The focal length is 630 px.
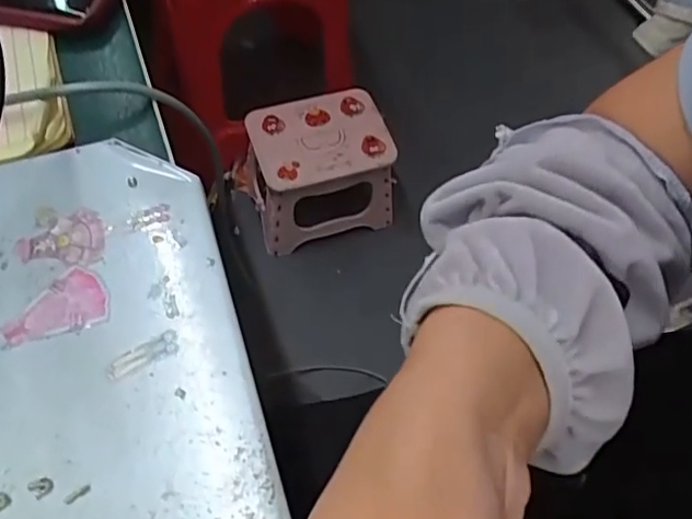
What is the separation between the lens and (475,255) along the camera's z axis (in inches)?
8.62

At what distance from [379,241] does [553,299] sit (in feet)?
3.216

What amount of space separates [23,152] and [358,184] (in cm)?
76.5

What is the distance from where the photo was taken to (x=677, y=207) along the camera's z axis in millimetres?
273

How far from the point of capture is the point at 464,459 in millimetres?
169

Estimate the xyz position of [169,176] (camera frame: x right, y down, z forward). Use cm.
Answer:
(-8.5, -4.0, 30.2)

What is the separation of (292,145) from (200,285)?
2.496ft

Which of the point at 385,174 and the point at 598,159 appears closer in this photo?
the point at 598,159

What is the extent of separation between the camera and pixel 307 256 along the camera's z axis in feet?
3.718

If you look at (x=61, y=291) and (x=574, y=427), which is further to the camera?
(x=61, y=291)

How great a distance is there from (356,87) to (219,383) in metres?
0.906

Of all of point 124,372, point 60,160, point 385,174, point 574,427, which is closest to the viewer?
point 574,427

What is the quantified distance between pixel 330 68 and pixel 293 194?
9.41 inches

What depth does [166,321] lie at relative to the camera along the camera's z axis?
10.41 inches

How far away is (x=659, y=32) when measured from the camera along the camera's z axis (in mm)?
1025

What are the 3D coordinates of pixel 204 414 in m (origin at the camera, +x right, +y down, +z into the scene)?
(-0.055, 0.061, 0.245)

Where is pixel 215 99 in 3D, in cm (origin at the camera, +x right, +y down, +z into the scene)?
(-21.8, -26.7, 104.5)

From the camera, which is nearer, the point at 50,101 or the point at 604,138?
the point at 604,138

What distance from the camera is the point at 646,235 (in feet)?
0.837

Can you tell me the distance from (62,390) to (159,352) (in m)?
0.039

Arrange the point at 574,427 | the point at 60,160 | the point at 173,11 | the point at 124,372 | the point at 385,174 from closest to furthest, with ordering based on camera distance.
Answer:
1. the point at 574,427
2. the point at 124,372
3. the point at 60,160
4. the point at 173,11
5. the point at 385,174

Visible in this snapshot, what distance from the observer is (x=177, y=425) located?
243 mm

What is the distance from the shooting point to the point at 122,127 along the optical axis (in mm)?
415
